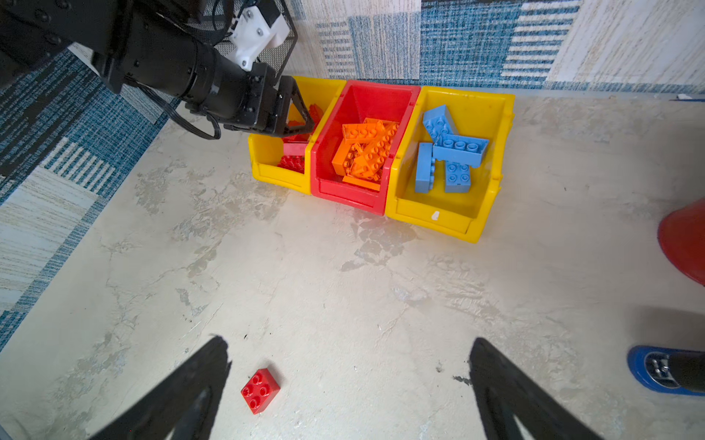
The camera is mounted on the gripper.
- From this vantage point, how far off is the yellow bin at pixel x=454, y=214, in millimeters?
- I'd estimate 304 millimeters.
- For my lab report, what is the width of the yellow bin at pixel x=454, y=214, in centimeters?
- Looks like 11.9 centimeters.
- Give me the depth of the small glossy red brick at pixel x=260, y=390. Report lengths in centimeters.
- Looks like 29.3 centimeters.
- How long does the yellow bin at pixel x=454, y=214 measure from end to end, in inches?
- Around 7.2 inches long.
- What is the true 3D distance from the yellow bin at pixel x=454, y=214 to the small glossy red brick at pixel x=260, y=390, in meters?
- Best guess: 0.304 meters.
